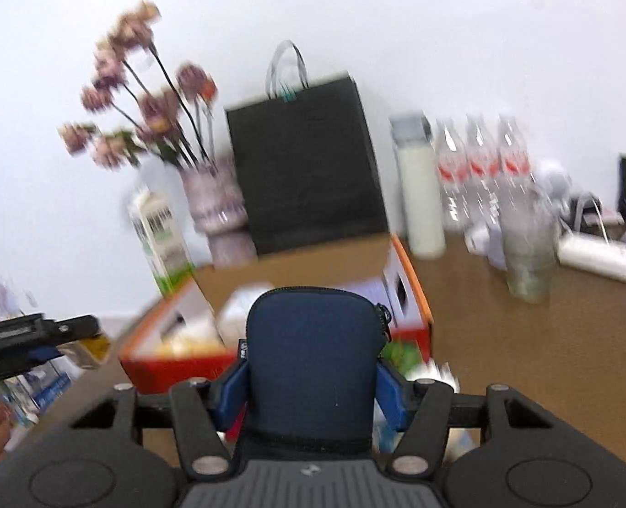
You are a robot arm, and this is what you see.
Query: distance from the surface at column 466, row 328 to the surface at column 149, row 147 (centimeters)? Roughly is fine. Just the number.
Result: 63
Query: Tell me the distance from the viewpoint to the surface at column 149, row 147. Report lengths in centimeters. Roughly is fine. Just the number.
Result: 61
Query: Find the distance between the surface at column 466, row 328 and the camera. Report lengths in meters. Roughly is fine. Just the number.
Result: 0.35
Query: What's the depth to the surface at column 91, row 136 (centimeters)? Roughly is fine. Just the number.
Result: 59
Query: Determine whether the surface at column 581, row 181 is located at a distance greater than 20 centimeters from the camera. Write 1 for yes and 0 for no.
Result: 1
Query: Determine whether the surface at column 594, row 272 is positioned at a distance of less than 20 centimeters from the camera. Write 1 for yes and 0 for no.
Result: 0
